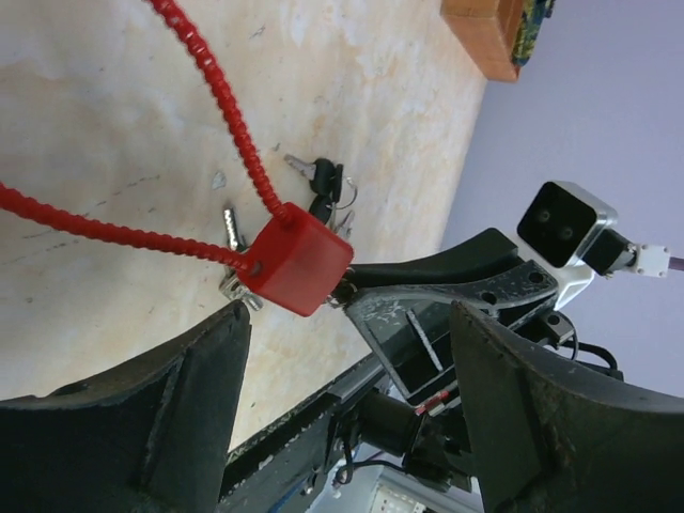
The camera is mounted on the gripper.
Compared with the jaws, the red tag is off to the left.
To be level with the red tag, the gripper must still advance 1 centimeter.
